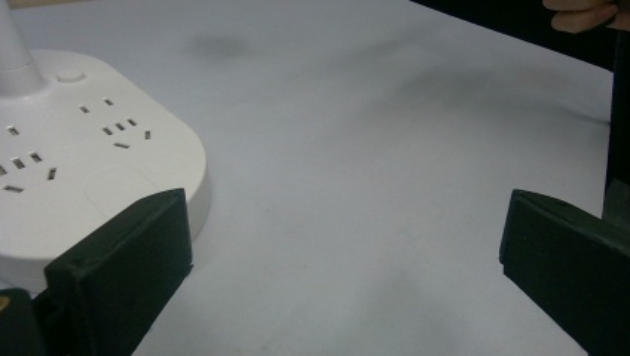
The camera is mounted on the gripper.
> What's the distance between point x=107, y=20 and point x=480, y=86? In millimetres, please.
approx. 391 mm
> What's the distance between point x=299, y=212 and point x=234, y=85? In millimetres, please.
approx. 143 mm
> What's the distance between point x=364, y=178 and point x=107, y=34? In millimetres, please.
approx. 279 mm
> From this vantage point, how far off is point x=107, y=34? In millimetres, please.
approx. 301 mm
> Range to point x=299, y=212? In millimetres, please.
approx. 186 mm
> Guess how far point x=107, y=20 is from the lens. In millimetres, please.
approx. 322 mm
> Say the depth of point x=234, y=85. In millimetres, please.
approx. 271 mm
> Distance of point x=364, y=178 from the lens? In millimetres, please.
approx. 215 mm
